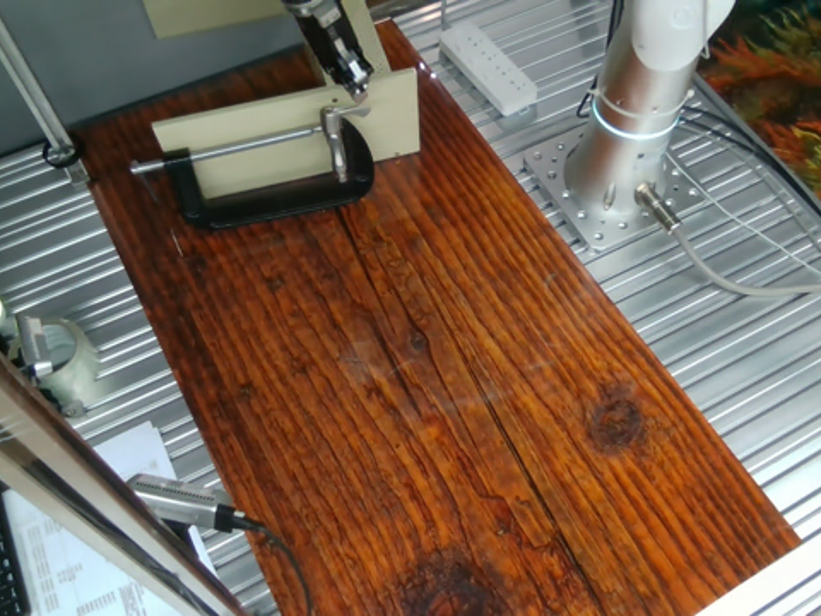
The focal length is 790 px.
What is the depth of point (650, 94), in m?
1.036
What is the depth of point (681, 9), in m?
0.912
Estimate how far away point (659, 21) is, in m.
0.925
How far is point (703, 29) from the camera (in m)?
0.943
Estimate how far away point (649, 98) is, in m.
1.041
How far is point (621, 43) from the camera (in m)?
1.007
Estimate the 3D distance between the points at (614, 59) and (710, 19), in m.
0.138
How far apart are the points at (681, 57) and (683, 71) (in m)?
0.029
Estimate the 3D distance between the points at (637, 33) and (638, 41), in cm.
1.4
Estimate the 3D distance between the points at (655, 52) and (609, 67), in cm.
8.8
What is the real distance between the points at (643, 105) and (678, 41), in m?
0.112
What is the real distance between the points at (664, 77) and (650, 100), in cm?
4.0
